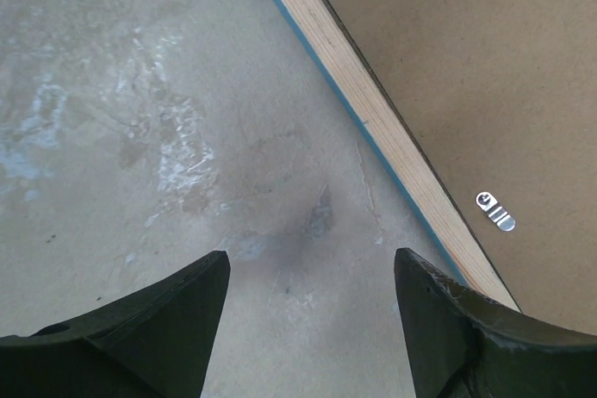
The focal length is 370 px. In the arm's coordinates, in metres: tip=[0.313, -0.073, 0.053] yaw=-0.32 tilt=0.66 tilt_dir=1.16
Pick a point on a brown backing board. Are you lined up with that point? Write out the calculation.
Brown backing board: pixel (531, 72)
Spot straight below the gripper: (309, 228)
Offset right in the image ≈ 0.107 m
Offset up in the image ≈ 0.079 m
Image right, in the arm's axes = (cos(yaw), sin(yaw)) = (cos(-0.32), sin(-0.32)) = (0.949, -0.315)
Image up, in the arm's axes = (-sin(yaw), cos(yaw)) = (0.315, 0.949)
Move = offset right × image right + offset up × image up = 0.107 × (0.949, -0.315) + 0.079 × (0.315, 0.949) = (0.126, 0.041) m
Target = tip + move = (0.313, -0.073) + (0.126, 0.041) = (0.439, -0.032) m
Distance to move = √(0.126² + 0.041²) = 0.133 m
Lined up (within 0.02 m)? 0.133 ≥ 0.02, so no
